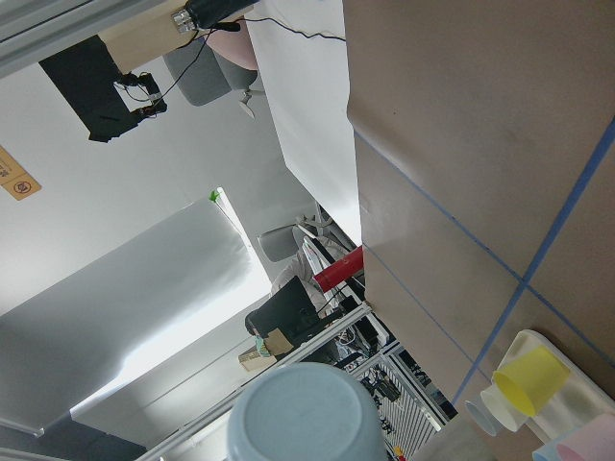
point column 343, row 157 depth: 124 cm
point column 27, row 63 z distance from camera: 44 cm
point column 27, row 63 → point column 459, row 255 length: 65 cm
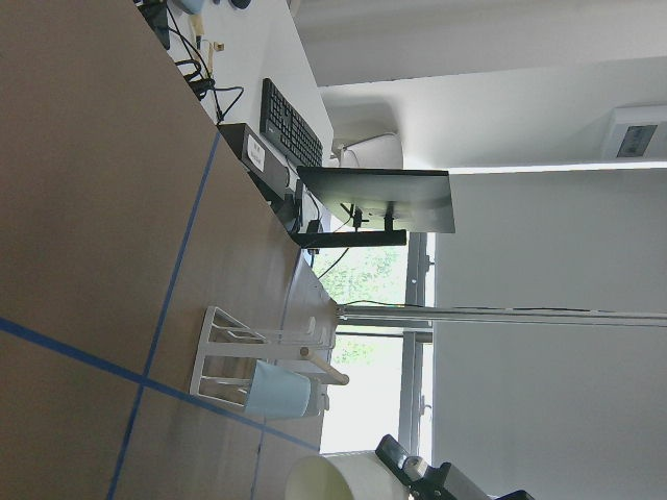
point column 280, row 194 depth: 112 cm
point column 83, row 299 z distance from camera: 51 cm
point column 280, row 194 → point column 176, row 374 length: 55 cm
